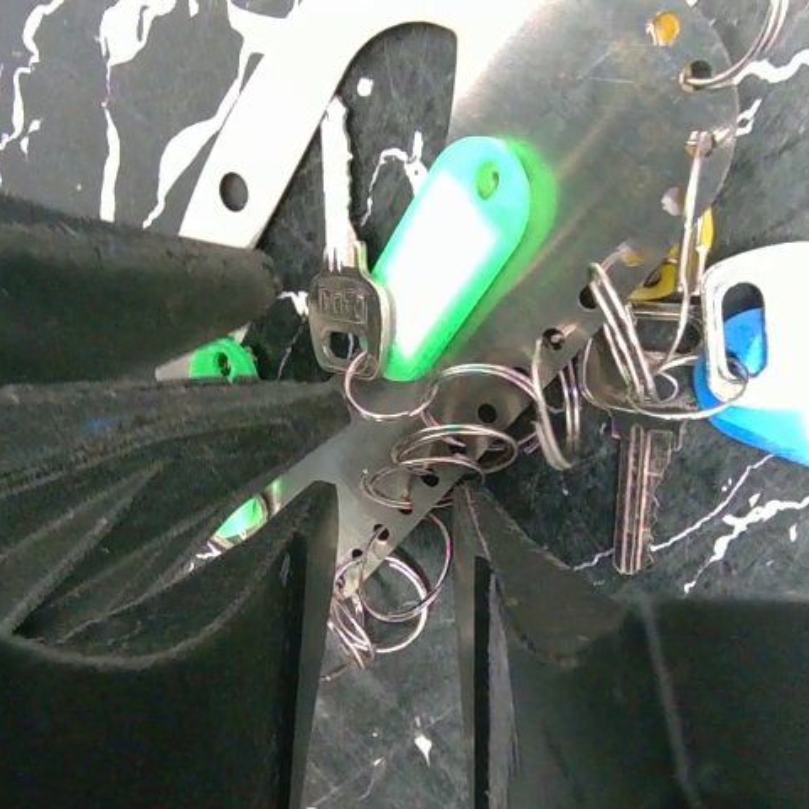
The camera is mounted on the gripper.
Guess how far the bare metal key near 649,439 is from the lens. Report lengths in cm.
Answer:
Approximately 13.0 centimeters
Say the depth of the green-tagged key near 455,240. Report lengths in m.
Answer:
Approximately 0.125 meters
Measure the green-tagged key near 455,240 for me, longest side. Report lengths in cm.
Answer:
Approximately 4.5 centimeters
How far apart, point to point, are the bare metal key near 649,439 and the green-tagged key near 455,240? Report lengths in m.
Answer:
Approximately 0.049 meters
